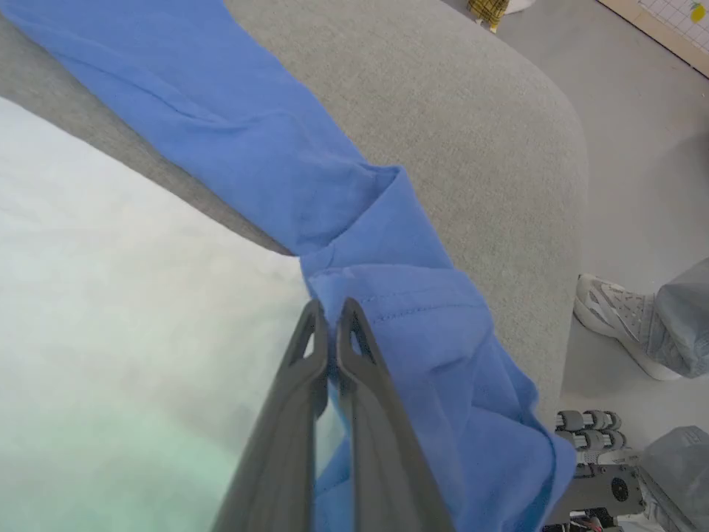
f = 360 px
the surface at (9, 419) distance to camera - 9.7 cm
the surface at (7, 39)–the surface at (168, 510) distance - 21.1 cm
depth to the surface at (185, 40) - 19.3 cm
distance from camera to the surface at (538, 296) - 20.9 cm
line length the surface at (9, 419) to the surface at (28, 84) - 13.7 cm
